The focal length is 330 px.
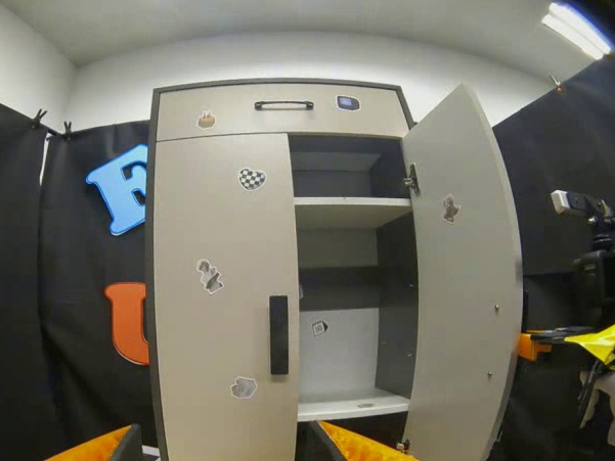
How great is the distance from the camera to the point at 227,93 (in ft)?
1.993

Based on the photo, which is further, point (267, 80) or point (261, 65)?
point (261, 65)

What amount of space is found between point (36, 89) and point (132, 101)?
0.553 m

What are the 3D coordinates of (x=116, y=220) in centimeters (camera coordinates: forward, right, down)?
(93.7, -61.3, -5.9)

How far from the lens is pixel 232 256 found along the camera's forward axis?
0.528m

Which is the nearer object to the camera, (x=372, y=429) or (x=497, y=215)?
(x=497, y=215)

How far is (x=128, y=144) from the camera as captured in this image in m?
1.014

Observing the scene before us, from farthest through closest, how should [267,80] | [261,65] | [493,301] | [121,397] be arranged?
[261,65] → [121,397] → [267,80] → [493,301]

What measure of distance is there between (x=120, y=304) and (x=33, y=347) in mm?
346

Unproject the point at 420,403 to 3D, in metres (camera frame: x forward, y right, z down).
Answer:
(0.508, 0.231, 0.343)

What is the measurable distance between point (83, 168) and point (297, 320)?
98.4 centimetres

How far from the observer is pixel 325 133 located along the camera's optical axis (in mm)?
621

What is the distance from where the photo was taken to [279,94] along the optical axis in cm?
62.7

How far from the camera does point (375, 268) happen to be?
33.47 inches

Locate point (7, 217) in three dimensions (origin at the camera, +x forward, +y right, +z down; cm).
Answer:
(68.2, -87.7, -9.9)

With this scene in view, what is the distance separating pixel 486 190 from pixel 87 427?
131.1 centimetres

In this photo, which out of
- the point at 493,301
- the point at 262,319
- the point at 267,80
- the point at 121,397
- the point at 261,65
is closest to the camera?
the point at 493,301

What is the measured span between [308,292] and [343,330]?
0.144 meters

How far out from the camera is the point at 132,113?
54.40 inches

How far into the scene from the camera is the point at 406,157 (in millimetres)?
623

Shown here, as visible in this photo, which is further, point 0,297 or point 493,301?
point 0,297

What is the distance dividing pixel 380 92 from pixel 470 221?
39.5cm

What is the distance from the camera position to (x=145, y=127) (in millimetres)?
1046
